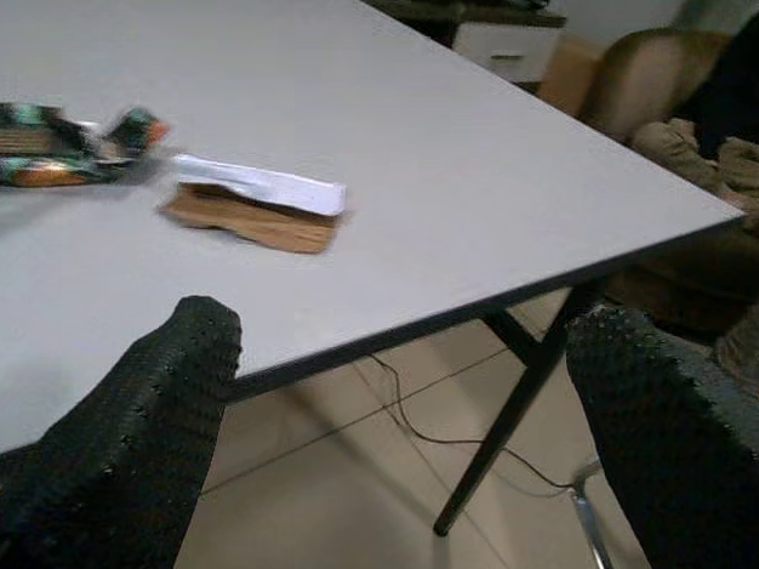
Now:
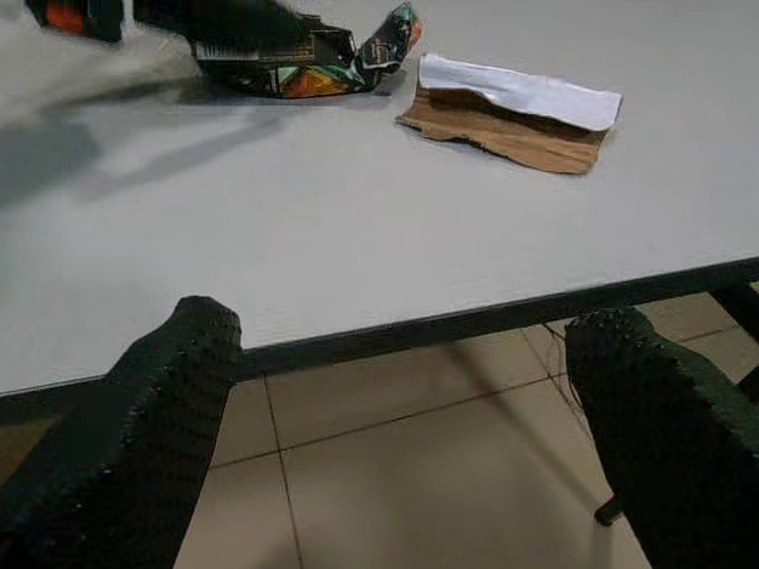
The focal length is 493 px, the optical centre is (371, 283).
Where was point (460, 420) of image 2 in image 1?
[304, 463]
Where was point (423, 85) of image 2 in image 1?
[178, 180]
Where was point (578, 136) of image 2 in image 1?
[317, 221]
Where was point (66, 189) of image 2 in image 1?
out of view
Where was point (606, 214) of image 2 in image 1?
[329, 286]
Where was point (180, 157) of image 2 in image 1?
out of view
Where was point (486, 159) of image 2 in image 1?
[238, 243]
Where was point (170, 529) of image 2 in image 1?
on the gripper
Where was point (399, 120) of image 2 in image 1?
[158, 211]
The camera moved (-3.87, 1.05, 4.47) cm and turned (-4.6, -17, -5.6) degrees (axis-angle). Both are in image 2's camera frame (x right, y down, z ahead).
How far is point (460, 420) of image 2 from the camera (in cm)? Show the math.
Match in image 1: (304, 463)
Lens distortion: small
Corrected for the turn = (304, 463) rotated by (4.6, 17, 5.6) degrees = (436, 419)
Parallax in x = 436 - 460 = -24 px
Pixels from centre = 436 - 371 = 65 px
Depth = (focal length · move right - pixels from centre · move ahead) / parallax = (493 · (-3.87) - 65 · 4.47) / (-24) = (-1907.91 - 290.55) / (-24) = -2198.46 / (-24) = 91.6 cm
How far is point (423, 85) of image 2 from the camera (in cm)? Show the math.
Match in image 1: (178, 180)
Lens distortion: small
Corrected for the turn = (178, 180) rotated by (4.6, 17, 5.6) degrees = (343, 135)
Parallax in x = 343 - 423 = -80 px
Pixels from centre = 343 - 371 = -28 px
Depth = (focal length · move right - pixels from centre · move ahead) / parallax = (493 · (-3.87) - (-28) · 4.47) / (-80) = (-1907.91 - (-125.16)) / (-80) = -1782.75 / (-80) = 22.3 cm
